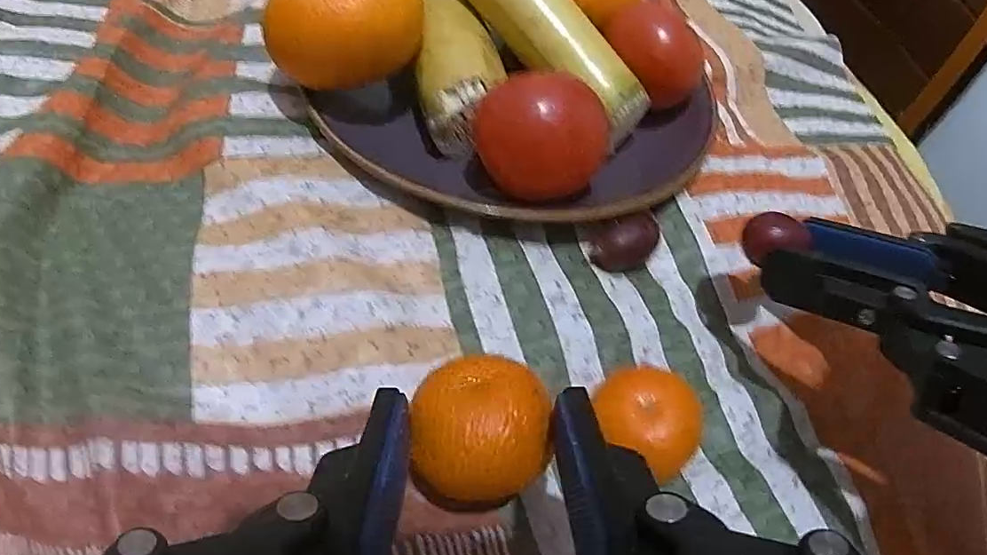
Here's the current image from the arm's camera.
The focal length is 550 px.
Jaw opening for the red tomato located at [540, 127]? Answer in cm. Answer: Around 4.6 cm
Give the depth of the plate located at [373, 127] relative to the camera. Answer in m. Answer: Around 0.202 m
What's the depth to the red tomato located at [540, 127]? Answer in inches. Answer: Around 6.7 in
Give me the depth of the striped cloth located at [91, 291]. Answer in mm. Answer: Around 146 mm
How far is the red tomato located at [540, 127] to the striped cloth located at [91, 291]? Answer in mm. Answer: Around 158 mm
